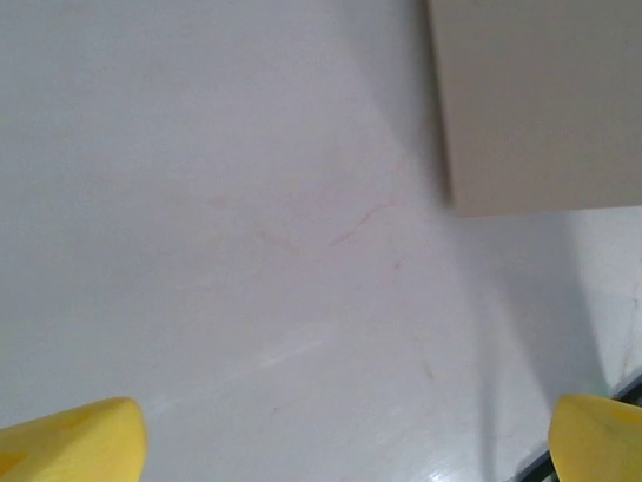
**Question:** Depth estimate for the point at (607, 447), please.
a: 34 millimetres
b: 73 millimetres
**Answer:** b

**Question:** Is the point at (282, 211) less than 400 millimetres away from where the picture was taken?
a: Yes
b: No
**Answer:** a

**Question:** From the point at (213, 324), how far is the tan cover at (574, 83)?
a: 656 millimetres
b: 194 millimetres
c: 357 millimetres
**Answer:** b

